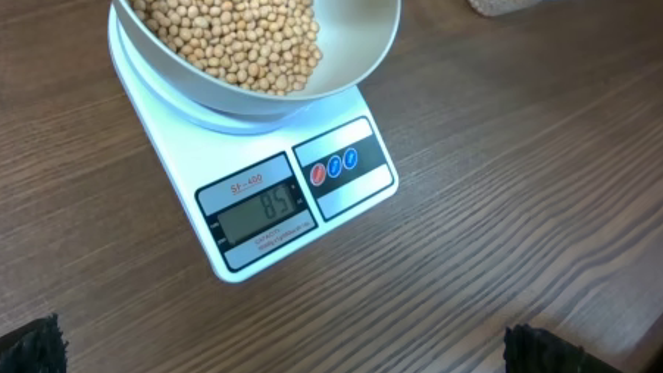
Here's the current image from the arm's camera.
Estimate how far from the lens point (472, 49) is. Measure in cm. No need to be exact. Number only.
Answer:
45
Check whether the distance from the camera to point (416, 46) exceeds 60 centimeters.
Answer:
no
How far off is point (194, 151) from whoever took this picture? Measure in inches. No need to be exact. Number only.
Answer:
11
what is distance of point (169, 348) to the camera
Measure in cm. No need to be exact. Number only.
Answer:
27
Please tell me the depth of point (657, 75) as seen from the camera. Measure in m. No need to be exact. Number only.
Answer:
0.57
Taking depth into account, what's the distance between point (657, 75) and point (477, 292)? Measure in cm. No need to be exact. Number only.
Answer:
39
